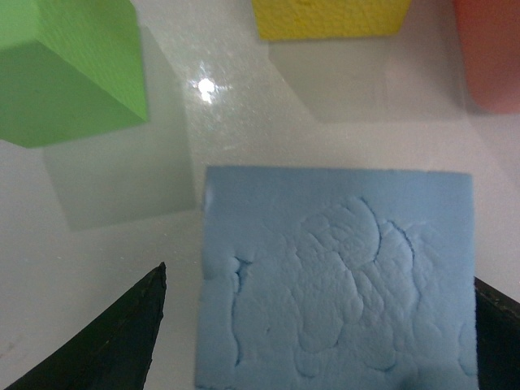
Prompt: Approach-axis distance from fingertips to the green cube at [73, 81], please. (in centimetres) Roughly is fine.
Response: approximately 4 cm

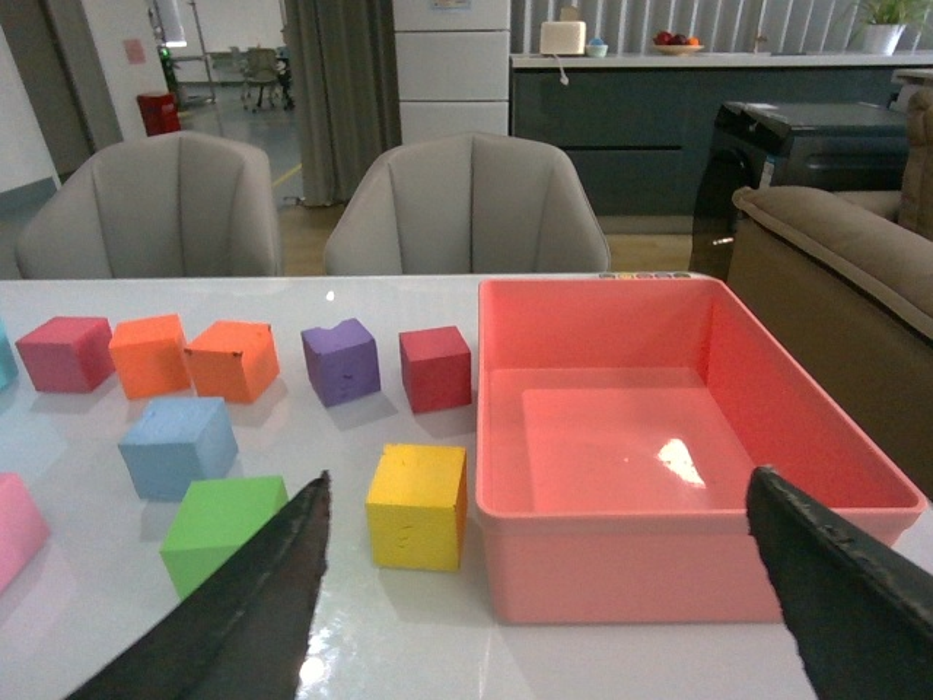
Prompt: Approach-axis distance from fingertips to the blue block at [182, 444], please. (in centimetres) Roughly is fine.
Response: approximately 27 cm

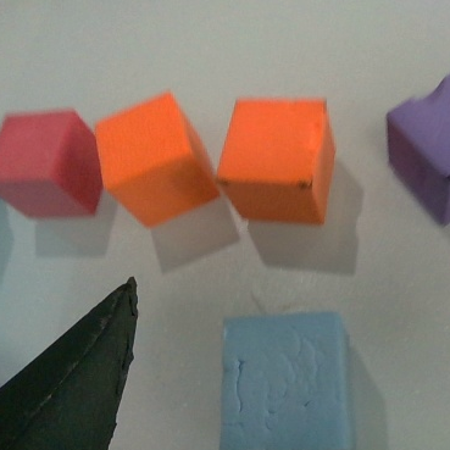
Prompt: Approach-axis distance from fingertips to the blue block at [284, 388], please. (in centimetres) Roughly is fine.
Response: approximately 7 cm

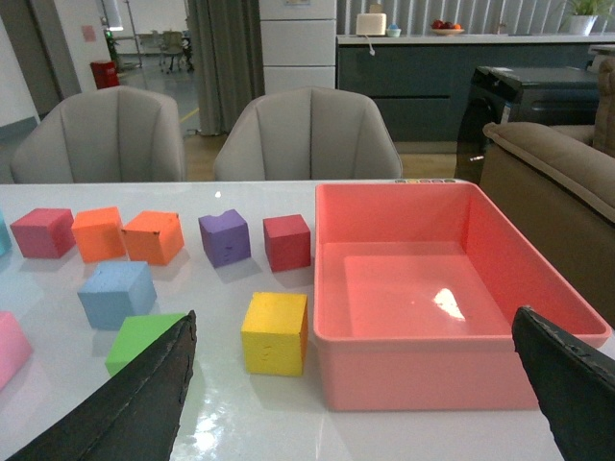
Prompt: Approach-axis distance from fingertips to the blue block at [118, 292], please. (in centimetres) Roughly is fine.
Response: approximately 27 cm

